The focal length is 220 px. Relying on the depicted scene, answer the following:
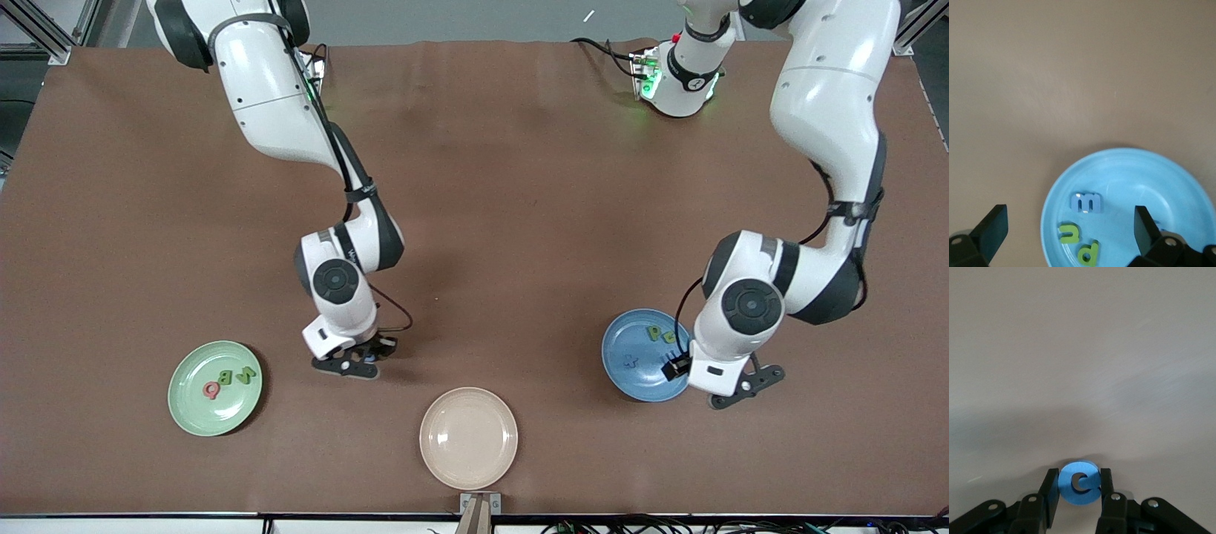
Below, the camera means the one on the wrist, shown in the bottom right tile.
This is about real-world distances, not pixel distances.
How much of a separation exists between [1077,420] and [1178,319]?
0.120 m

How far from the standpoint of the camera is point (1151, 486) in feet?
0.567

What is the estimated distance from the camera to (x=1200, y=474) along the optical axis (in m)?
0.173

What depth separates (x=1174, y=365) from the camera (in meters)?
0.177

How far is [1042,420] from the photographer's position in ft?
0.571

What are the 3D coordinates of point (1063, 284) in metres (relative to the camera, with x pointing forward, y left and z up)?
(0.179, 0.016, 0.096)

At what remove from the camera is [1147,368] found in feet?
0.579

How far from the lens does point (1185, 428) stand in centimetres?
17.5

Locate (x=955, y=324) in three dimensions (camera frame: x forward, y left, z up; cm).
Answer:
(17.6, 10.2, 6.1)

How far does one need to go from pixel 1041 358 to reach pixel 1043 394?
0.095 feet

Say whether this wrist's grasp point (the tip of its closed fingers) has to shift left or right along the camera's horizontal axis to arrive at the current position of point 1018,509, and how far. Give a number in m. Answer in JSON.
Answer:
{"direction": "left", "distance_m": 0.032}

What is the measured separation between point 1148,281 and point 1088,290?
0.171 feet

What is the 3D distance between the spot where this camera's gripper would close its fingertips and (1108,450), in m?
0.032

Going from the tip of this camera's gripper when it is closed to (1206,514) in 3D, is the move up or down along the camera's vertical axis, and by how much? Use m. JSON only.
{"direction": "down", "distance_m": 0.034}

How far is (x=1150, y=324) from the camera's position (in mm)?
178

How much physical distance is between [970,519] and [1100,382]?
0.121 meters

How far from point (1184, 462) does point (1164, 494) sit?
31mm

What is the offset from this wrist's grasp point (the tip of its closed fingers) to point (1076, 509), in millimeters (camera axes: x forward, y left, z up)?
(7, 2, -26)

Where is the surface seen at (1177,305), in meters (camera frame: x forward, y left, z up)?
(0.179, -0.081, 0.082)

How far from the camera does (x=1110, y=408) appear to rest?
175 mm

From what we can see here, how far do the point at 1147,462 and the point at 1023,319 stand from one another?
0.154 m

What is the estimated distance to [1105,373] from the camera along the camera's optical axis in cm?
17.6
